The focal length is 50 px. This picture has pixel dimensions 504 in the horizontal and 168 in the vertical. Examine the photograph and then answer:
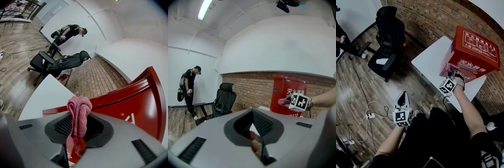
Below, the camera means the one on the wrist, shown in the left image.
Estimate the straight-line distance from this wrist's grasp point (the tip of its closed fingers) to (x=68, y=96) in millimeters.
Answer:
460

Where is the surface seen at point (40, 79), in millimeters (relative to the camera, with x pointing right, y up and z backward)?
(-964, 101, -863)

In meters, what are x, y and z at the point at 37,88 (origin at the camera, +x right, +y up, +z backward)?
(-0.339, -0.032, -0.272)

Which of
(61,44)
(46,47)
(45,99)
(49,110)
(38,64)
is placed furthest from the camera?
(61,44)

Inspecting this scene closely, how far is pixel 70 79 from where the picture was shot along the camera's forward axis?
5.646ft

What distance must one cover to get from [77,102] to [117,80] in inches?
31.36

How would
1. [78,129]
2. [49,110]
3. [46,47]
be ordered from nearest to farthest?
[78,129] < [49,110] < [46,47]

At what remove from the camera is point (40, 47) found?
3.799ft

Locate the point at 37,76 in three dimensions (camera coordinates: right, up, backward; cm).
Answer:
(-106.3, 17.5, -85.6)

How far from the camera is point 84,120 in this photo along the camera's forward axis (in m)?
0.074

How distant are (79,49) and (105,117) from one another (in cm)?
254.0

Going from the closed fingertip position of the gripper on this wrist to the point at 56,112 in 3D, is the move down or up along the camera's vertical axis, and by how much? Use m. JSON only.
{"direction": "down", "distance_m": 0.060}

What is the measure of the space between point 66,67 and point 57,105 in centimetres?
57.9

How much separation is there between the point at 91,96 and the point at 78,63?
1.797 ft

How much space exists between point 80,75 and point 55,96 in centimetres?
117.0

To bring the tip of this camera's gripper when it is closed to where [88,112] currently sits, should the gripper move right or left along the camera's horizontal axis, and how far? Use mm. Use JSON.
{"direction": "right", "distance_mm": 25}

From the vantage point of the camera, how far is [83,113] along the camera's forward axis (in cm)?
7.8

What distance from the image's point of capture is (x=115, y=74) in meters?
0.778

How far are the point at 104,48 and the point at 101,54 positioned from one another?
0.606 metres

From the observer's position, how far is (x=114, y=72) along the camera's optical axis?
2.713 feet

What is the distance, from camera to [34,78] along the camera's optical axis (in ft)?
2.572

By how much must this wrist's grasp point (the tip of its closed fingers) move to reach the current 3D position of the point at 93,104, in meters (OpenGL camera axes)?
(0.041, 0.003, -0.019)

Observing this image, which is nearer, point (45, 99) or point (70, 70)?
point (45, 99)

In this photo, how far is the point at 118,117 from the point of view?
8.7cm

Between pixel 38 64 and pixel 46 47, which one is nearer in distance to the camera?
pixel 38 64

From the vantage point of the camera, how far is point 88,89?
909 mm

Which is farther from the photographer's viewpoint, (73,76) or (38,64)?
(73,76)
